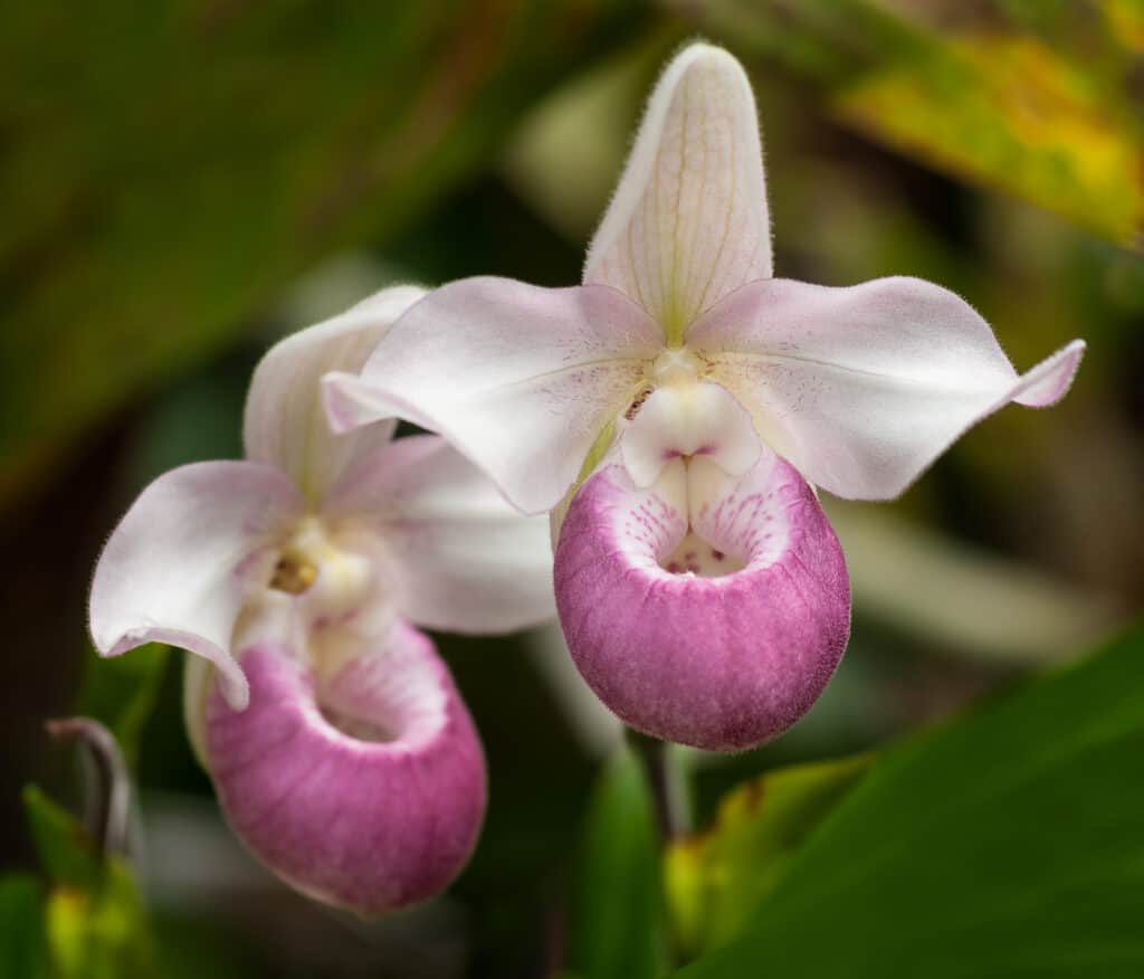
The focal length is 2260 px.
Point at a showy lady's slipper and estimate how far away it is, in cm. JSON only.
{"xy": [698, 423], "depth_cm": 21.9}
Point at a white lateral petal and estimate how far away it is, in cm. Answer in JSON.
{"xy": [866, 377], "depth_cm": 21.9}
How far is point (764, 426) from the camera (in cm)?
22.6
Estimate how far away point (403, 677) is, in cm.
23.5
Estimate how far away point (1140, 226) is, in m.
0.31
